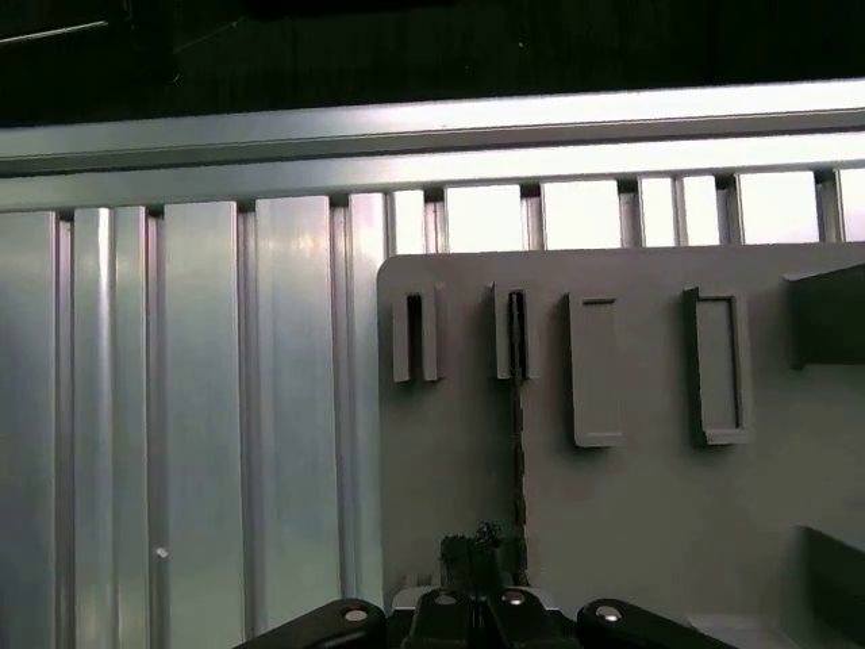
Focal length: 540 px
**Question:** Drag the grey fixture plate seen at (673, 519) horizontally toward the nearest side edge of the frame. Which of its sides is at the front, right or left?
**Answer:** right

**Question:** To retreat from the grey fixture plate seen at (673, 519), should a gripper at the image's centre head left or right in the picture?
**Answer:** left

